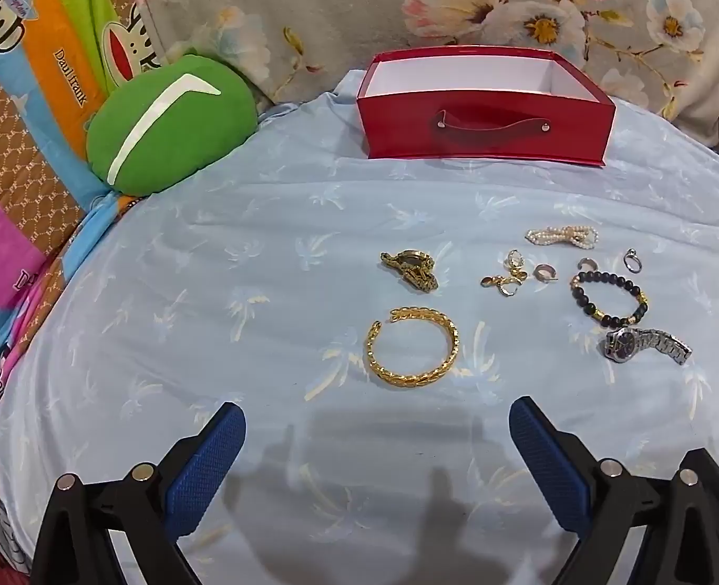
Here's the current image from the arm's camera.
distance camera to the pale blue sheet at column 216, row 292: 10.9 inches
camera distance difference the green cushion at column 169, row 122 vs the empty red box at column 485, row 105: 6.2 inches
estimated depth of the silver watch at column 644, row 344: 6.4 inches
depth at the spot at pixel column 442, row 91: 12.0 inches
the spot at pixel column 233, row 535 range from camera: 5.3 inches
